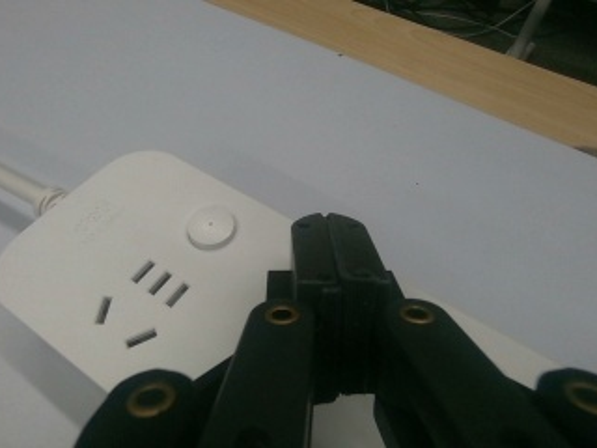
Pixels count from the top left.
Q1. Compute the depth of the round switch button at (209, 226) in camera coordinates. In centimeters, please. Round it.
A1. 12

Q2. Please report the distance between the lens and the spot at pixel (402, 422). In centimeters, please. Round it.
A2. 7

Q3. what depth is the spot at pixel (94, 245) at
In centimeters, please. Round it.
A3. 11

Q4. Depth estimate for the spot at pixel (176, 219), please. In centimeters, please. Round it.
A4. 12

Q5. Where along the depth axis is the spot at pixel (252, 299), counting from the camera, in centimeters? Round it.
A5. 11

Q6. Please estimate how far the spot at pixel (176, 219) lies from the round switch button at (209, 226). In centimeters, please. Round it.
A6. 1

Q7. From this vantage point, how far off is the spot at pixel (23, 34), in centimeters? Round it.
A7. 23

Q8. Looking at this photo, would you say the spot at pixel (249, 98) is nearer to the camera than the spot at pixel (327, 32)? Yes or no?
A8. Yes

